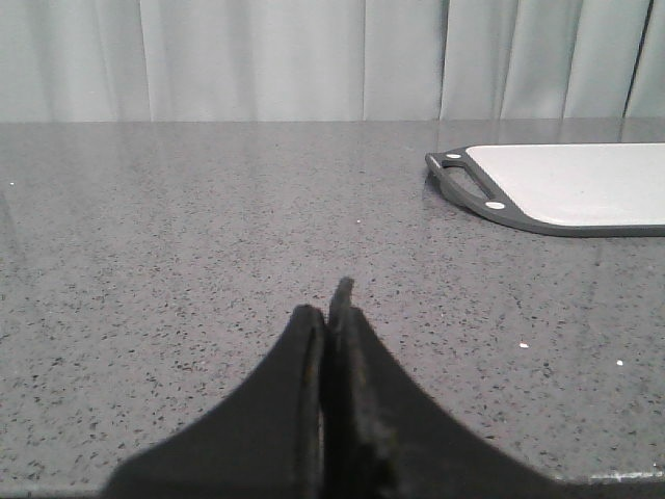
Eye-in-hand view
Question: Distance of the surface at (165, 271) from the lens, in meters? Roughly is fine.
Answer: 0.33

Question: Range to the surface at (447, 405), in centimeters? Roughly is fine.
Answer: 22

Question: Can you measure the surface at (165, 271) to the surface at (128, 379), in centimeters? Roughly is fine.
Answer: 11

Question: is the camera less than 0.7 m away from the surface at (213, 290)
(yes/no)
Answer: yes

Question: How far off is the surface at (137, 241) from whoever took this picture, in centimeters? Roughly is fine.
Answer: 38

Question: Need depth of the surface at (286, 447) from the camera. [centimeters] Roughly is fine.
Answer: 6

